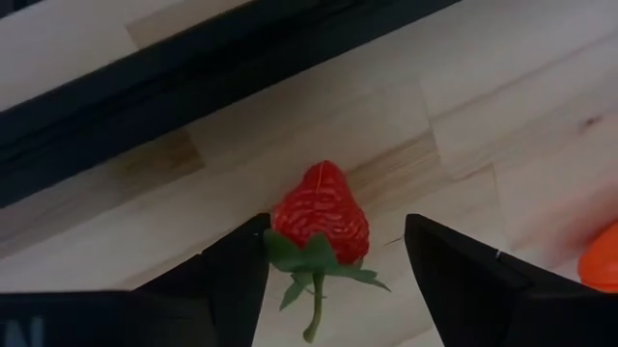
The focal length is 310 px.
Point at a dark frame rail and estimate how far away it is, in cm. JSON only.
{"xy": [144, 115], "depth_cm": 7.9}
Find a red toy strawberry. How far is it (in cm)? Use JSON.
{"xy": [322, 214], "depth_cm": 8.7}
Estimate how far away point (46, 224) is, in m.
0.100
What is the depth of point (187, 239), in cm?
11.0
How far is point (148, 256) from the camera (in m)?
0.109
